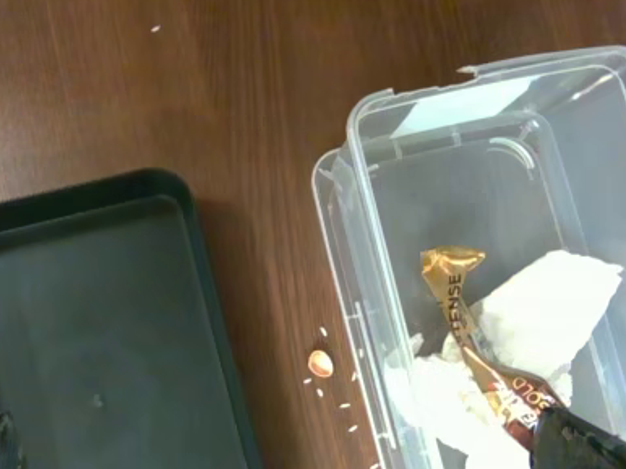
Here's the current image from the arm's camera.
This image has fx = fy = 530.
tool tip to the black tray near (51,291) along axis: 23 centimeters
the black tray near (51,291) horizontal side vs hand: left
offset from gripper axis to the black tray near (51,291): 15 centimeters to the left, 11 centimeters down
